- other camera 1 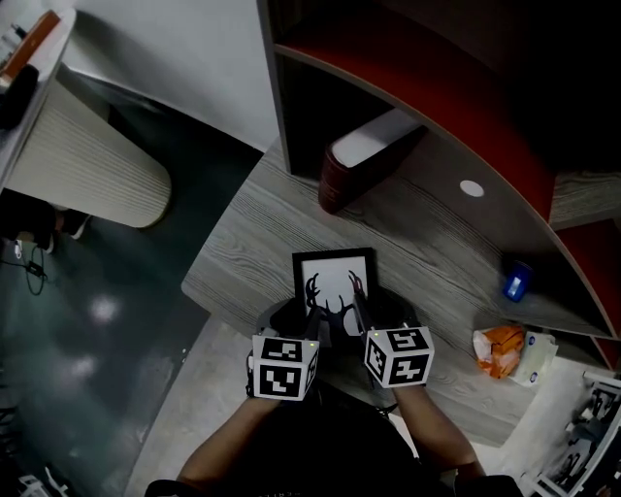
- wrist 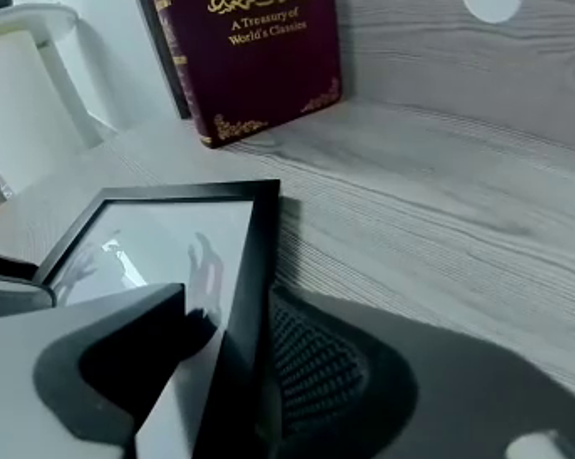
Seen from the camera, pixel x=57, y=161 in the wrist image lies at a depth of 517 millimetres.
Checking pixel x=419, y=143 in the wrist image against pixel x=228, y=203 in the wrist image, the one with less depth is pixel x=228, y=203 in the wrist image.
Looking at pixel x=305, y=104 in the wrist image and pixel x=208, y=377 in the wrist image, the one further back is pixel x=305, y=104 in the wrist image.
